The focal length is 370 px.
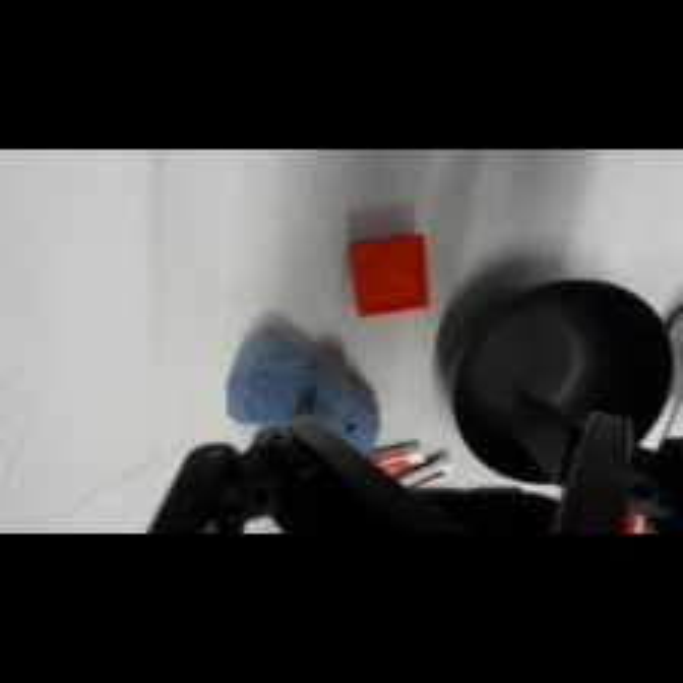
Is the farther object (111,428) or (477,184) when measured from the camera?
(111,428)

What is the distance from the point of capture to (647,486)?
99 mm

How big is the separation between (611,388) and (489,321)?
123mm

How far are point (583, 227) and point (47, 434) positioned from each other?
1.735 ft

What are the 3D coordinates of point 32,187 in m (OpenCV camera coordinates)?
(-0.252, -0.129, 0.299)

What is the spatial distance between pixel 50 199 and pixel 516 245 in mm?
394

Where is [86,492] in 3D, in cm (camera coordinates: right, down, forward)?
(-25.6, 14.7, 36.9)

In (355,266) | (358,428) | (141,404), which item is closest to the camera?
(355,266)

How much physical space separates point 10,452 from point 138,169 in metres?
0.298

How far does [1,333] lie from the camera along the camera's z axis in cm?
32.8

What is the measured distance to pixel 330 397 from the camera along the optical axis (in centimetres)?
29.1

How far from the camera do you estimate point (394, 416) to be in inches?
14.13

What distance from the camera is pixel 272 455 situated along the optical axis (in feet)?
0.347

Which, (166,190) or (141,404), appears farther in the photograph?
(141,404)

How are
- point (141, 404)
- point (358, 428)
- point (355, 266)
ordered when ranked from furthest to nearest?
point (141, 404) → point (358, 428) → point (355, 266)

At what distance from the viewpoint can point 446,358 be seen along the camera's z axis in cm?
34.7

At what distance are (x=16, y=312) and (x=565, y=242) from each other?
0.486 metres

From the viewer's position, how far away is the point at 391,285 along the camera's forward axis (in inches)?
11.24

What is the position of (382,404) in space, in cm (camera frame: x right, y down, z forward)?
(3.8, 5.6, 35.6)

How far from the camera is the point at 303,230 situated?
12.37 inches

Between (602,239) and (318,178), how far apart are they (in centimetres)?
25.3

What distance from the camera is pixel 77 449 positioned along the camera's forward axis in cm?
35.8

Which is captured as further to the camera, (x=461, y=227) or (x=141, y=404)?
(x=141, y=404)
